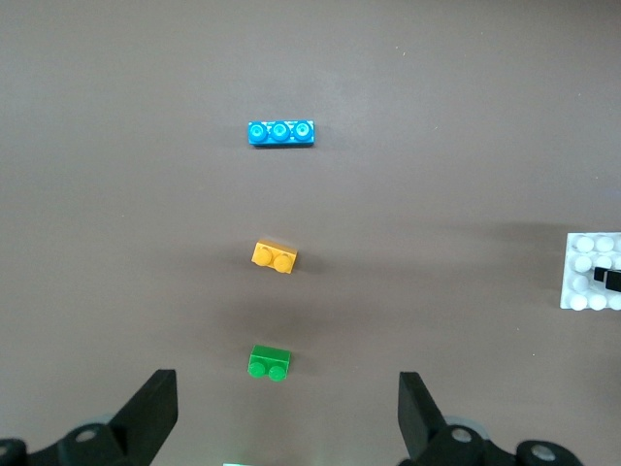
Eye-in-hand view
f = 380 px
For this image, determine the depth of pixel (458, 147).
Around 22.7 inches

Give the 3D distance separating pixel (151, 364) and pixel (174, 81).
Around 18.2 inches

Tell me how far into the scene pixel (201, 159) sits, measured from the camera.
Around 22.8 inches

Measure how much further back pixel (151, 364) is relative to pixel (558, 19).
Around 3.7 inches

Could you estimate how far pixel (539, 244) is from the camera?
Around 23.8 inches

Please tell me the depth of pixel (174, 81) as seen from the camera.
Around 22.0 inches

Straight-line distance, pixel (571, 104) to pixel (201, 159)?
Around 22.5 inches

